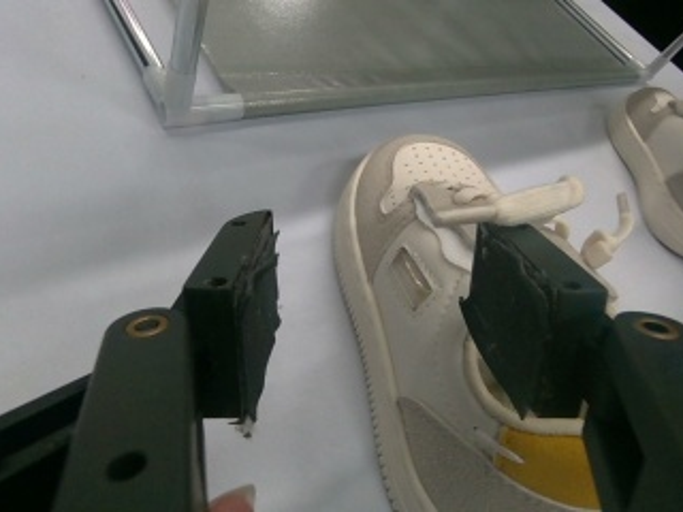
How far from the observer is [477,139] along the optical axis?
0.28 m

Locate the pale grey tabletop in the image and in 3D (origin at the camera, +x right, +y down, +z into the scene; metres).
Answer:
(24, 161), at (-0.111, -0.033, 0.162)

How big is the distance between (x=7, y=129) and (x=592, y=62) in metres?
0.46

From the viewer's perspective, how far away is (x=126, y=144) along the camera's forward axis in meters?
0.18

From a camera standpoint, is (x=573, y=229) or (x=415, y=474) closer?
(x=415, y=474)

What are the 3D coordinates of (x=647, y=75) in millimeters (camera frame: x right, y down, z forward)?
(305, -180, 455)

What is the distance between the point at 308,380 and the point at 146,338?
93 mm

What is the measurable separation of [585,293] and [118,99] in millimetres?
194

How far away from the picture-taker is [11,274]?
140mm

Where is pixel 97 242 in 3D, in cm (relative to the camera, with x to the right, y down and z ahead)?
(-8.2, -0.5, 15.6)

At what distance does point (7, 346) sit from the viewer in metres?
0.13

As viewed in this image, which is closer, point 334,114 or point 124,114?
point 124,114

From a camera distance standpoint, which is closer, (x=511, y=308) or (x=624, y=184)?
(x=511, y=308)

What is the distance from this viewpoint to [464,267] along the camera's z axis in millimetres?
128

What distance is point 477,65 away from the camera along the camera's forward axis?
335 millimetres

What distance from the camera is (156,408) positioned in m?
0.06

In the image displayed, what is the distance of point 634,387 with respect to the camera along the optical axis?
6.0 cm

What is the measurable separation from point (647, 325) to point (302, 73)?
0.22 m
